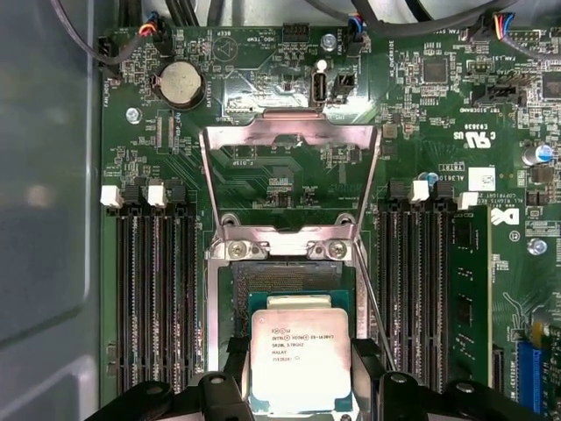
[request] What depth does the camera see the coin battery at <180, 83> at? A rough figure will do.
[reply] Estimated at 6 inches.
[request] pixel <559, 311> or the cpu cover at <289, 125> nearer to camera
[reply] The closer one is the cpu cover at <289, 125>.
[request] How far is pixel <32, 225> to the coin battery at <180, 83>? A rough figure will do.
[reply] The distance is about 3 inches.
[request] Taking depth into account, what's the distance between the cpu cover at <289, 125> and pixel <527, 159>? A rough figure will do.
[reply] roughly 5 inches
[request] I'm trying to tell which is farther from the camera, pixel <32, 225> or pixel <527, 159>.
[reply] It would be pixel <527, 159>.
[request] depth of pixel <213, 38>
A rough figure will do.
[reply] 7 inches from the camera.
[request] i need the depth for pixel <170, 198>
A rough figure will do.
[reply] 6 inches.
